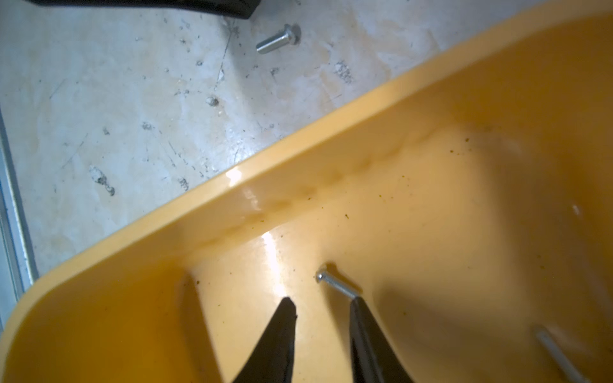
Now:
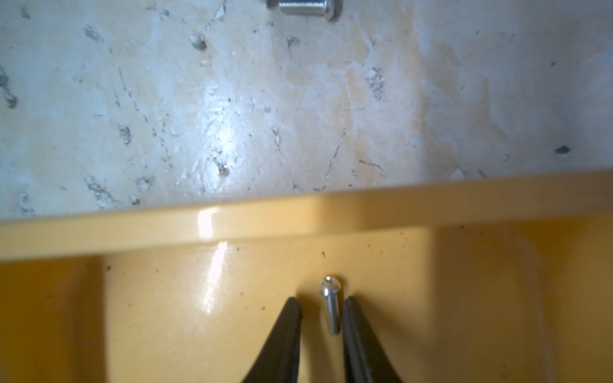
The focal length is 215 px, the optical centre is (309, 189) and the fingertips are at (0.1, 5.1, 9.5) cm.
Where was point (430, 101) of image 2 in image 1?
[390, 67]
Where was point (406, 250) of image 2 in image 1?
[412, 188]
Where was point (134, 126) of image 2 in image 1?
[187, 176]
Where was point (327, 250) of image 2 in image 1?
[348, 211]
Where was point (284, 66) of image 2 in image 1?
[274, 90]
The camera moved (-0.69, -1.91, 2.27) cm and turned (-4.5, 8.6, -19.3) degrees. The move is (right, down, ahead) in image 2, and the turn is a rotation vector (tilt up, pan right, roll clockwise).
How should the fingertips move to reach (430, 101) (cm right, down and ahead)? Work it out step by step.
Match in image 1: (390, 67)
Lens distortion: small, but non-square pixels can throw off triangulation
Estimated depth ~ 9.1 cm
Right of the camera ~ 5.1 cm
Down from the camera ~ -3.4 cm
From the fingertips = (right, down, depth) - fingertips = (5.1, -3.4, 9.1) - (0.1, 5.1, 9.5) = (5.0, -8.5, -0.4) cm
Between the fingers? no
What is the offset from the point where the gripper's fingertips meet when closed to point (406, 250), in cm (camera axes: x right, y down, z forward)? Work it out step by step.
Match in image 1: (412, 188)
Lens distortion: small, but non-square pixels can throw off triangulation
Estimated depth ~ 9.2 cm
Right of the camera ~ 4.1 cm
Down from the camera ~ 2.4 cm
From the fingertips = (right, down, depth) - fingertips = (4.1, 2.4, 9.2) - (0.1, 5.1, 9.5) = (4.0, -2.7, -0.3) cm
Between the fingers? no
